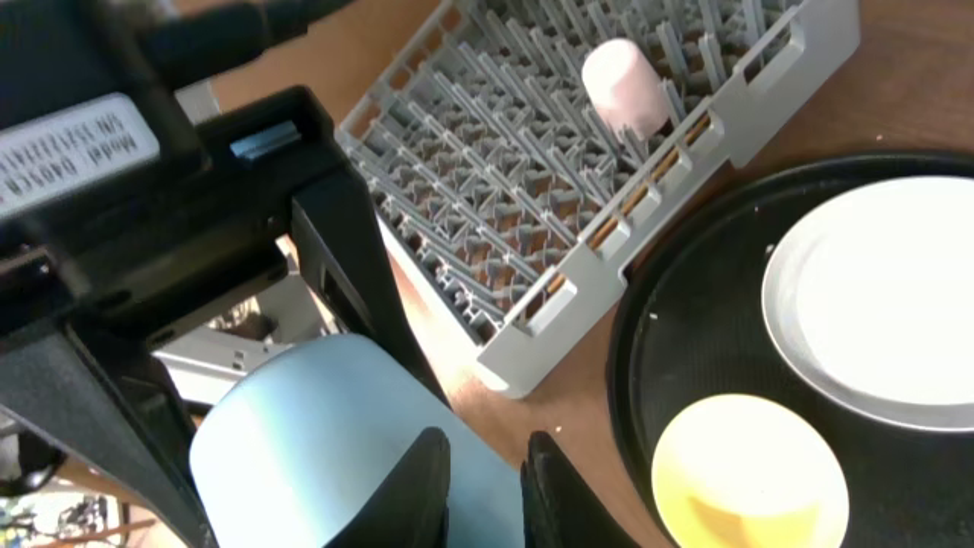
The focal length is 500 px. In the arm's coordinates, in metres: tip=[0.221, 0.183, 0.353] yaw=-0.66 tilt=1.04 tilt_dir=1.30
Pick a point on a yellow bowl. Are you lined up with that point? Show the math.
Yellow bowl: at (749, 480)
Where the gripper would land if it went straight down: (509, 460)
Error right in the image ≈ 0.007 m
Error up in the image ≈ 0.025 m (measured parallel to the ground, though from here the point appears below the landing spot)
Image right, in the arm's axes = (cos(yaw), sin(yaw)) = (cos(-0.66), sin(-0.66)) = (0.790, -0.613)
Image up, in the arm's axes = (-sin(yaw), cos(yaw)) = (0.613, 0.790)
Move = error right × image right + error up × image up = 0.007 × (0.790, -0.613) + 0.025 × (0.613, 0.790) = (0.021, 0.015) m
Target = tip + move = (0.221, 0.183) + (0.021, 0.015) = (0.242, 0.198) m
Distance to move = √(0.021² + 0.015²) = 0.026 m
Lined up (within 0.02 m)? 0.026 ≥ 0.02, so no
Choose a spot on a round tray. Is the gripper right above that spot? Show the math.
Round tray: at (691, 352)
Where the gripper would land if it went straight down: (509, 460)
Error right in the image ≈ -0.016 m (measured parallel to the ground, though from here the point appears right of the landing spot)
Error up in the image ≈ 0.132 m
Image right, in the arm's axes = (cos(yaw), sin(yaw)) = (cos(-0.66), sin(-0.66)) = (0.790, -0.613)
Image up, in the arm's axes = (-sin(yaw), cos(yaw)) = (0.613, 0.790)
Move = error right × image right + error up × image up = -0.016 × (0.790, -0.613) + 0.132 × (0.613, 0.790) = (0.068, 0.114) m
Target = tip + move = (0.221, 0.183) + (0.068, 0.114) = (0.289, 0.297) m
Distance to move = √(0.068² + 0.114²) = 0.133 m
Lined up (within 0.02 m)? 0.133 ≥ 0.02, so no
